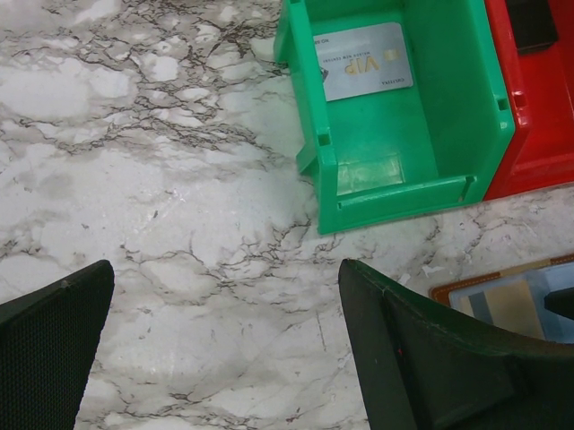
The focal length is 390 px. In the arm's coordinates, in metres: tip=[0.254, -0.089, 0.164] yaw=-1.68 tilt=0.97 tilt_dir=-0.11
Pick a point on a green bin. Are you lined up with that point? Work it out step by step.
Green bin: at (401, 154)
Going straight down, the gripper lands at: (231, 261)
Gap right in the picture ~ 0.134 m
Gap up in the picture ~ 0.084 m
Picture right, in the arm's axes = (cos(yaw), sin(yaw)) = (cos(-1.68), sin(-1.68)) = (-0.109, -0.994)
Picture up, in the arm's axes = (-sin(yaw), cos(yaw)) = (0.994, -0.109)
Move = gap right * picture right + gap up * picture up = 0.134 * (-0.109, -0.994) + 0.084 * (0.994, -0.109) = (0.069, -0.142) m
New position = tip + move = (0.254, -0.089) + (0.069, -0.142) = (0.323, -0.231) m
Distance to move = sqrt(0.069**2 + (-0.142)**2) = 0.158 m
Lined up (within 0.02 m)? 0.158 >= 0.02, so no
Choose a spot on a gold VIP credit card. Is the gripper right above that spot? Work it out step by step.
Gold VIP credit card: at (363, 62)
Going straight down, the gripper lands at: (231, 261)
Gap right in the picture ~ 0.104 m
Gap up in the picture ~ 0.157 m
Picture right, in the arm's axes = (cos(yaw), sin(yaw)) = (cos(-1.68), sin(-1.68)) = (-0.109, -0.994)
Picture up, in the arm's axes = (-sin(yaw), cos(yaw)) = (0.994, -0.109)
Move = gap right * picture right + gap up * picture up = 0.104 * (-0.109, -0.994) + 0.157 * (0.994, -0.109) = (0.145, -0.120) m
New position = tip + move = (0.254, -0.089) + (0.145, -0.120) = (0.399, -0.209) m
Distance to move = sqrt(0.145**2 + (-0.120)**2) = 0.188 m
Lined up (within 0.02 m)? 0.188 >= 0.02, so no
